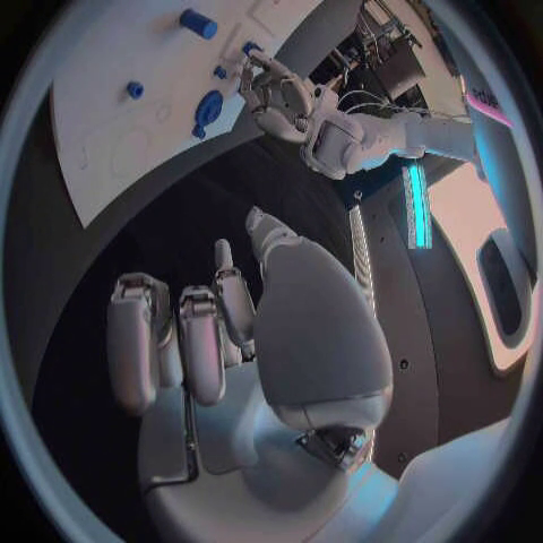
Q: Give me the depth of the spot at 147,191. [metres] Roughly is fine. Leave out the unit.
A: 0.24
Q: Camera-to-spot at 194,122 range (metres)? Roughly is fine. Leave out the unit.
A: 0.21
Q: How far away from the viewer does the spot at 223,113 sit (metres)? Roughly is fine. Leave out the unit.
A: 0.27
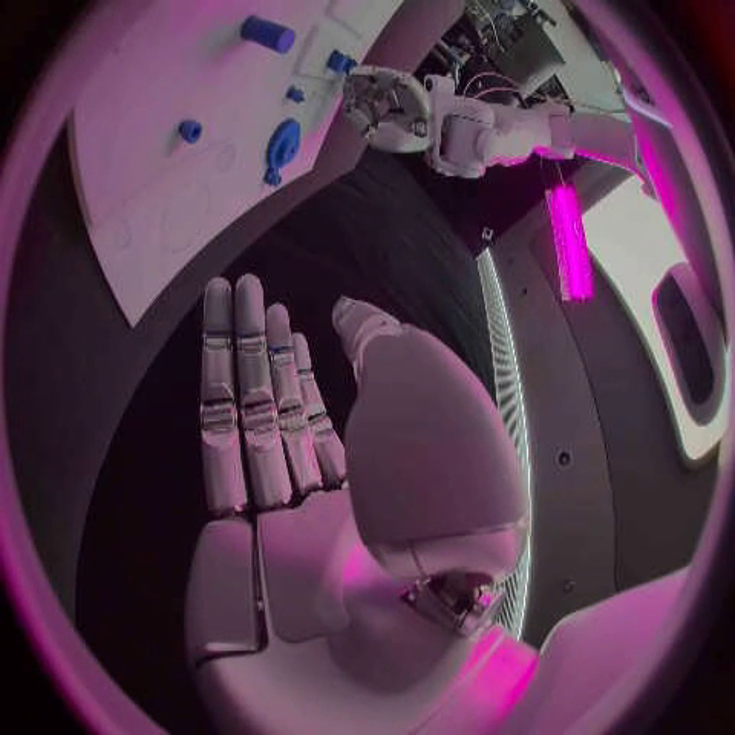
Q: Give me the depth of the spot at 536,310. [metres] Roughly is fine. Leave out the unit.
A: 1.57
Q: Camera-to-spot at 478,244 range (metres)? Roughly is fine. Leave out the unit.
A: 2.77
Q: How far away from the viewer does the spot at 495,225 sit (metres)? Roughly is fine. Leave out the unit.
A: 2.50
